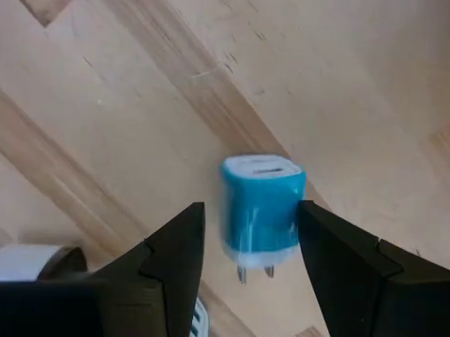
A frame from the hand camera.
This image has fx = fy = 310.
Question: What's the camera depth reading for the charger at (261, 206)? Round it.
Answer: It's 11 cm away.

